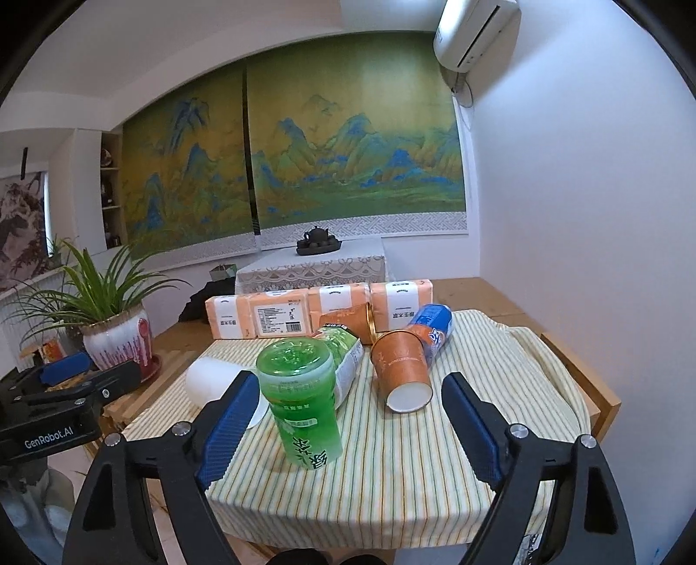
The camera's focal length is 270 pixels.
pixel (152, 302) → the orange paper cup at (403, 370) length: 268.0 cm.
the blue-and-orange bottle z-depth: 36.8 cm.
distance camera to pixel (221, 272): 176.2 cm.
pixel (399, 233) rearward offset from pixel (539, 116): 105.0 cm.
